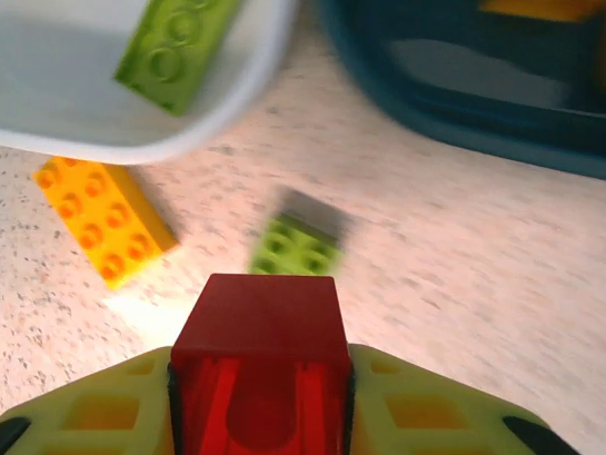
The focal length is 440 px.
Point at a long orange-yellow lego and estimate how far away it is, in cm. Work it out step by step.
Pixel: (106, 218)
Edges: (71, 232), (139, 183)
Apparent size = √((139 − 71)² + (232 − 183)²) = 84 px
Physical size ≈ 3.6 cm
Depth = focal length × physical size / apparent size = 440 × 3.6 / 84 = 18.9 cm
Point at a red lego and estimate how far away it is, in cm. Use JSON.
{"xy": [261, 348], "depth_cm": 7.8}
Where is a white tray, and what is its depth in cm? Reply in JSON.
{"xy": [32, 106], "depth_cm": 20.8}
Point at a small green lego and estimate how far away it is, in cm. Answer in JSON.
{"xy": [297, 247], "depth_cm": 17.2}
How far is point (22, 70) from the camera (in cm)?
20.5
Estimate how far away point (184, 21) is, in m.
0.174
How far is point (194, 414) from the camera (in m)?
0.078
